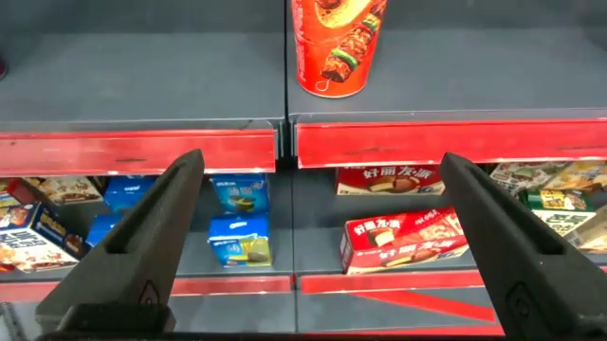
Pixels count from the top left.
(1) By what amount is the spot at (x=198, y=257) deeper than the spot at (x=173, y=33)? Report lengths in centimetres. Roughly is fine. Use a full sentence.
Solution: From the viewpoint, the spot at (x=198, y=257) is farther than the spot at (x=173, y=33) by approximately 22 centimetres.
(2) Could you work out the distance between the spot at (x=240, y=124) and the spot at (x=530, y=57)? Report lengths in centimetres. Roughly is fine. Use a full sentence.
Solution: Between the spot at (x=240, y=124) and the spot at (x=530, y=57), the distance is 29 centimetres.
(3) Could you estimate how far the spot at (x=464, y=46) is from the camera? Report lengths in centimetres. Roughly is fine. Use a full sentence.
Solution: From the lens, the spot at (x=464, y=46) is about 31 centimetres away.
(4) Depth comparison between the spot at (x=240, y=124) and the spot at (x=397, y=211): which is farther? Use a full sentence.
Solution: Comparing how far the spot at (x=240, y=124) and the spot at (x=397, y=211) are from the camera, the farther is the spot at (x=397, y=211).
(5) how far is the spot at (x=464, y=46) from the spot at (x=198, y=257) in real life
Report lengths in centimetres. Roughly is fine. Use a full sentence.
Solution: The direct distance between the spot at (x=198, y=257) and the spot at (x=464, y=46) works out to 51 centimetres.
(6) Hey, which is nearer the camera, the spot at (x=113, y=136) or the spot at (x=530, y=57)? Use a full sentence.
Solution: Looking at the spot at (x=113, y=136) and the spot at (x=530, y=57), what sits nearer the lens is the spot at (x=113, y=136).
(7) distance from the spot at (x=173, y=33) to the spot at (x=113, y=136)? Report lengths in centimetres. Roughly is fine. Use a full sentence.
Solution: The direct distance between the spot at (x=173, y=33) and the spot at (x=113, y=136) works out to 14 centimetres.
